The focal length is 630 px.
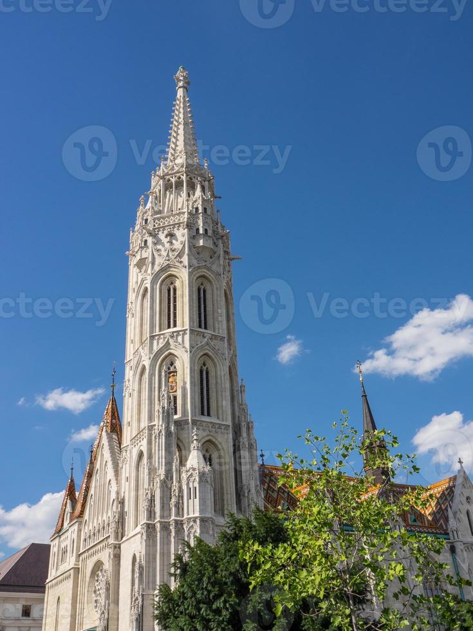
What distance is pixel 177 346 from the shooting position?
43.8m

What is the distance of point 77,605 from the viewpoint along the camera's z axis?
4506 cm

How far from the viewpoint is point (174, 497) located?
122 ft

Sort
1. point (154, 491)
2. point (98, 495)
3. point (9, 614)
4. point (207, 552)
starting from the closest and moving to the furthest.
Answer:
point (207, 552) → point (154, 491) → point (98, 495) → point (9, 614)

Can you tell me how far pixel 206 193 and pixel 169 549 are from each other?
29.0 meters

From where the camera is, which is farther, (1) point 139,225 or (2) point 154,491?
(1) point 139,225

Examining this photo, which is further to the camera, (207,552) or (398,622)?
(207,552)

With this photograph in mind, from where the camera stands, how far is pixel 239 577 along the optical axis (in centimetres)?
2775

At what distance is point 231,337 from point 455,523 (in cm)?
2325

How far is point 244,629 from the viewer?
2578 centimetres

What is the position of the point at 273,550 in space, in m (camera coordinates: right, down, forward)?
(1.10, 6.88, 18.59)

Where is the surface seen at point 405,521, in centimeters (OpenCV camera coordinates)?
(1355, 1657, 5091)

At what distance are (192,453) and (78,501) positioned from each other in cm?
1728

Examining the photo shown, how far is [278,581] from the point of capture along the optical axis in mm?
18031

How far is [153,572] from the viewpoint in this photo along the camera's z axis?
115 feet

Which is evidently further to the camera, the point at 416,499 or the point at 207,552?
the point at 207,552

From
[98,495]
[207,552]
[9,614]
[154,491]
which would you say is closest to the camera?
[207,552]

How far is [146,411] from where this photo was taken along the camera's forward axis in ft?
139

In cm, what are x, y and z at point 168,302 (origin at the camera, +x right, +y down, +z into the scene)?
(-501, -92, 4656)

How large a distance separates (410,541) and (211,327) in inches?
1151

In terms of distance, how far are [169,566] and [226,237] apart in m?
26.3

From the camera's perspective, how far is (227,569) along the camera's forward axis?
90.7 feet

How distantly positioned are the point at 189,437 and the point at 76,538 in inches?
589
